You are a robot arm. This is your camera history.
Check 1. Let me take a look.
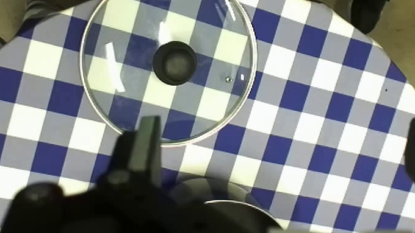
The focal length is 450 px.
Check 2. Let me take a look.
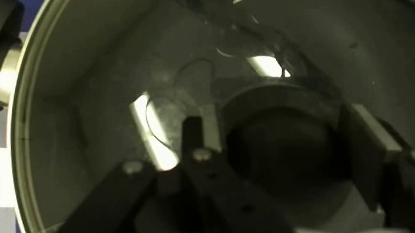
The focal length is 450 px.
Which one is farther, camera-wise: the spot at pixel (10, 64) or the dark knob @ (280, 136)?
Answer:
spot at pixel (10, 64)
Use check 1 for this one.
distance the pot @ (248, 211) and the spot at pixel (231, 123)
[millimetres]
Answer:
137
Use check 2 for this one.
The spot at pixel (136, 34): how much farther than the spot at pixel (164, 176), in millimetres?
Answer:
97
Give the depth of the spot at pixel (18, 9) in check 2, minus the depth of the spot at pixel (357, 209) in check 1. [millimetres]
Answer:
-526
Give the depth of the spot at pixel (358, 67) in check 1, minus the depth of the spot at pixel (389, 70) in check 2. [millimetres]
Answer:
485
